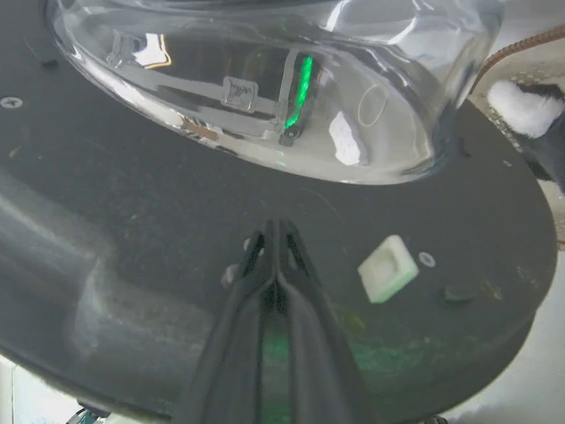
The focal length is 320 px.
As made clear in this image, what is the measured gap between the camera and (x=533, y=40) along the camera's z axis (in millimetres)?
370

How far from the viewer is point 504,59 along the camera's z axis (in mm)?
410

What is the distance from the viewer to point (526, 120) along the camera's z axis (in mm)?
395

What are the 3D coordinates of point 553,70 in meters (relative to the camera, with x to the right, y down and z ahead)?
(0.349, -0.182, 0.406)

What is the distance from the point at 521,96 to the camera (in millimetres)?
396

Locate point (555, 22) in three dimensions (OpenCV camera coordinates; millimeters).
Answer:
(301, -208, 344)

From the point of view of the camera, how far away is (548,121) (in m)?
0.38

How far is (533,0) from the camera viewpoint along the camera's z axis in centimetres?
31.8

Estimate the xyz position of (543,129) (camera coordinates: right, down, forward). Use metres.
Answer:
(0.316, -0.100, 0.387)

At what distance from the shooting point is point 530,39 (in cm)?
37.3

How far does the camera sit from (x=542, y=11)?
330 millimetres

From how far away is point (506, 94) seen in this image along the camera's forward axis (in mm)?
407
